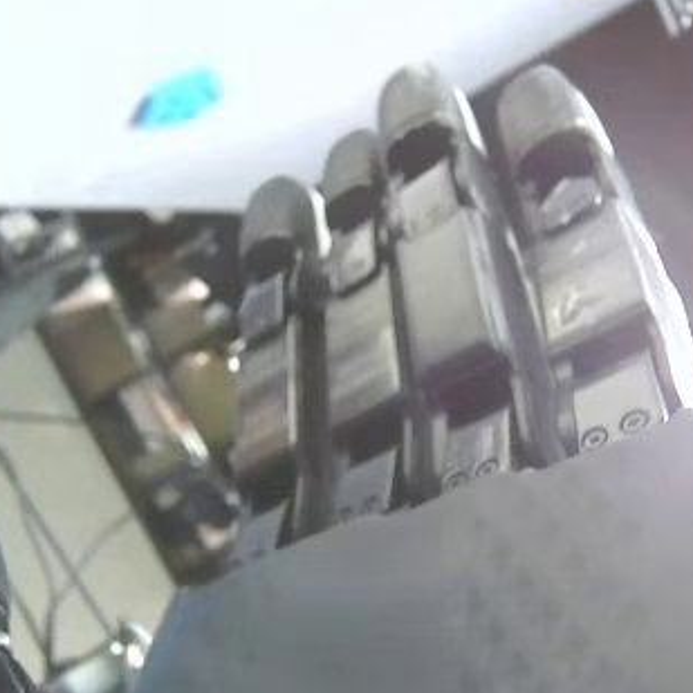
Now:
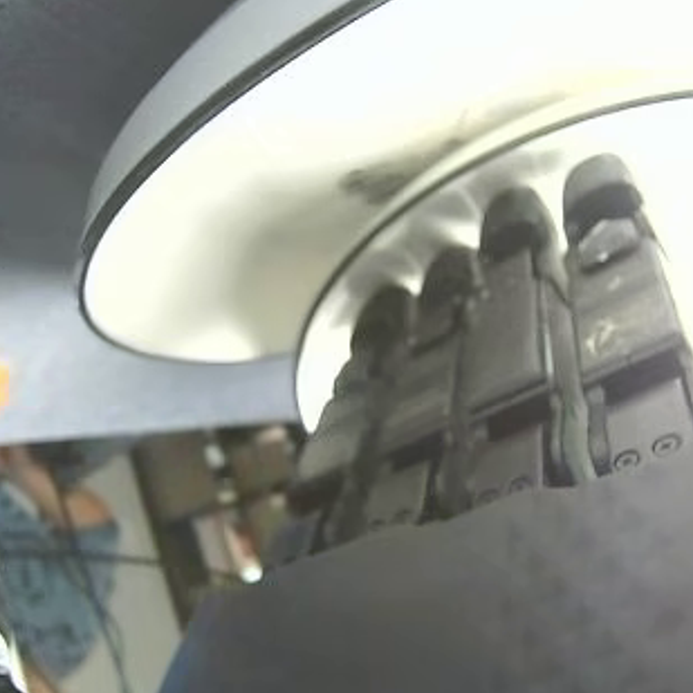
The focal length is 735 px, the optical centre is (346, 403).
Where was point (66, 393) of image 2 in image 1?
out of view
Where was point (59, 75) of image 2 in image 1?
out of view
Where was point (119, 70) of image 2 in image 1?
out of view
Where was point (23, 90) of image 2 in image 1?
out of view
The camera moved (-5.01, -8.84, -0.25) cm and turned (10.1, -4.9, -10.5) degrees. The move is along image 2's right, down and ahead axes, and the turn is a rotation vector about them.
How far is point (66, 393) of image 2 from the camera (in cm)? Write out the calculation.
Match in image 1: out of view, so can't triangulate
Depth by eye ≈ 32.3 cm
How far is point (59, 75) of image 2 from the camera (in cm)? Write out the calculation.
Match in image 1: out of view, so can't triangulate
Depth by eye ≈ 12.2 cm
